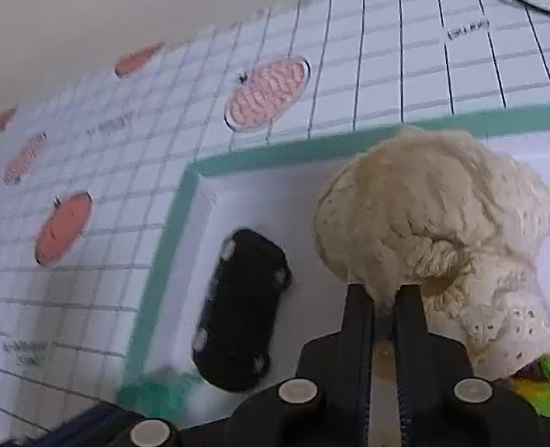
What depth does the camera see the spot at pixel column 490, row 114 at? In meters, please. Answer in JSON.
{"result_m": 0.195}
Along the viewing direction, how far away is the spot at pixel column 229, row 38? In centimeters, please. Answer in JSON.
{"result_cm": 40.1}
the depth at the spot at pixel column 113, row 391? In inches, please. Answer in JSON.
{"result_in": 10.0}
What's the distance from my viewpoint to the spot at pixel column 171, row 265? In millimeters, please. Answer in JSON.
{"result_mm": 254}
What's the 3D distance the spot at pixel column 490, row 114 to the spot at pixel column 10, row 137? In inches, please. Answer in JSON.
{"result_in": 22.8}
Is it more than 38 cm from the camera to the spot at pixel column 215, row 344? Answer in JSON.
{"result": false}
